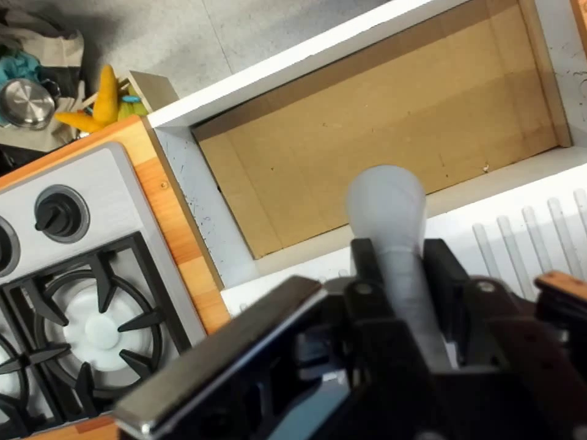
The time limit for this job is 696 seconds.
I want to know how far point x=299, y=164 is from the camera.
Around 17.6 inches
distance the point seen at x=386, y=201 and point x=346, y=81
Around 10.7 inches
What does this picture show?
It shows a gripper with a pale grey object over a kitchen-like setup that has a stove, a wooden counter and a white-sided recess with a brown bottom.
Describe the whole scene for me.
A dark gripper reaches in from the bottom of the picture with a blurry, pale grey object between its fingers. Below it is a white-sided sink or box-like recess with a flat brown bottom, next to a ribbed white surface. A stove with black grates and knobs sits in a wooden counter on the left, and a grey floor and some assorted items are visible at the top left.
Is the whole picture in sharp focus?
No, the gripper and the pale object close to the camera look blurry, while the areas further away are clearer.
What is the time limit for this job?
The time limit is 696 seconds.
